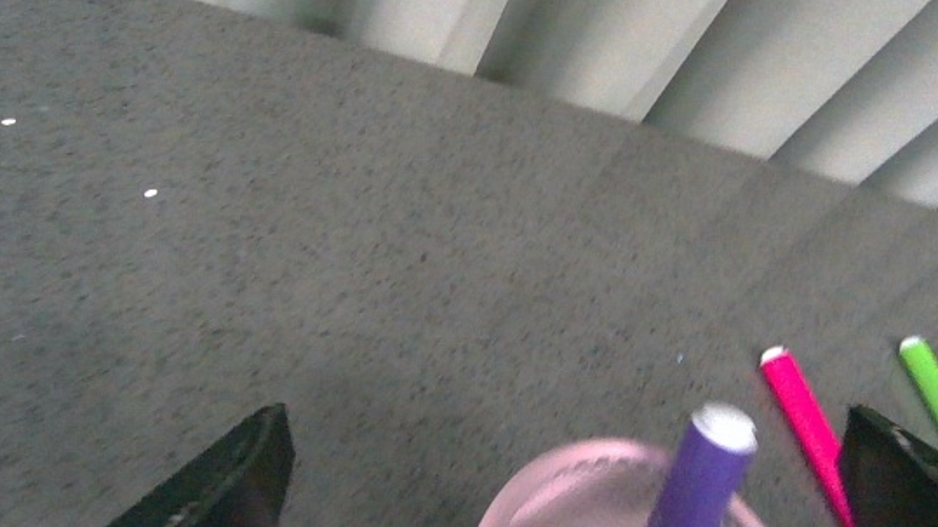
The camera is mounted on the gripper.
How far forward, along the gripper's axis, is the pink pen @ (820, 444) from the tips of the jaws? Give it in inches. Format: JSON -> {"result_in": 7.1}
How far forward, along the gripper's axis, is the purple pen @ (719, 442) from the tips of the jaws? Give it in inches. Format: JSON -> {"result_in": 0.4}
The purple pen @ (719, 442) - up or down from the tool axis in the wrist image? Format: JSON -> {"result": "down"}
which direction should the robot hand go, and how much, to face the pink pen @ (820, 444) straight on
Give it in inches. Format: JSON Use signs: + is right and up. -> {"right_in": 6.0, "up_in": -6.7}
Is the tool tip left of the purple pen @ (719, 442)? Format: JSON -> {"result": true}
